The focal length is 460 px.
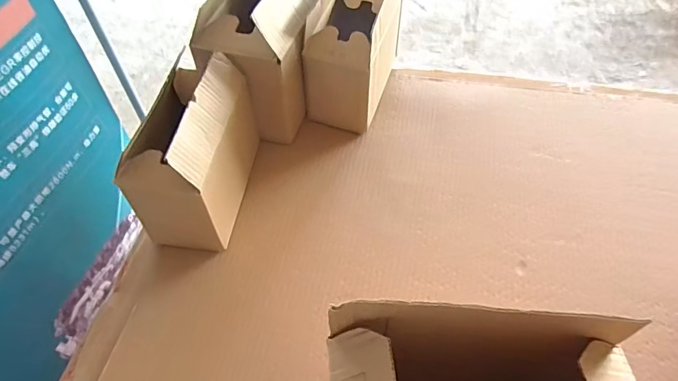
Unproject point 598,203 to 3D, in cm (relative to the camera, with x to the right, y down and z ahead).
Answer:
(35.5, 1.8, 63.7)

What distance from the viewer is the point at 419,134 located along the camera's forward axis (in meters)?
0.726

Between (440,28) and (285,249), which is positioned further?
(440,28)

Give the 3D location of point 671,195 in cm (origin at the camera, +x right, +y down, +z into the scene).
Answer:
(45.9, 0.6, 64.4)

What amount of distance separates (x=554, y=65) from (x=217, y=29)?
1744mm

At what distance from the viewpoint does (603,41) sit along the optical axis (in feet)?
6.712

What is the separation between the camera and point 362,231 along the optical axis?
2.057ft

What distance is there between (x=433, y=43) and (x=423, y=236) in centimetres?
167.4

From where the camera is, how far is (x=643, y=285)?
567mm

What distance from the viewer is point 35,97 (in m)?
0.729

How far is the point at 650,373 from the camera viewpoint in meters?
0.513

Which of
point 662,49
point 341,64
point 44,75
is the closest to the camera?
point 341,64

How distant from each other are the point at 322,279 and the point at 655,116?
584mm

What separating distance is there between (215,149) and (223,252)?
146 millimetres

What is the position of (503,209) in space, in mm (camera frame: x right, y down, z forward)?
(228, 25, 645)

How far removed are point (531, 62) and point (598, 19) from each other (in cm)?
48.7

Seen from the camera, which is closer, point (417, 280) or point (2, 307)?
point (417, 280)

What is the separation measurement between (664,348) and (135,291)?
2.034 ft

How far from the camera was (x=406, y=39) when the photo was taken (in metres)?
2.092

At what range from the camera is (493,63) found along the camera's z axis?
2.035m

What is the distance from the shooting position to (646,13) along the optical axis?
2166 millimetres

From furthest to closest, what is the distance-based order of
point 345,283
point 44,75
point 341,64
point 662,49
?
point 662,49 > point 44,75 > point 341,64 > point 345,283

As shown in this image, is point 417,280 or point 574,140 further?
point 574,140
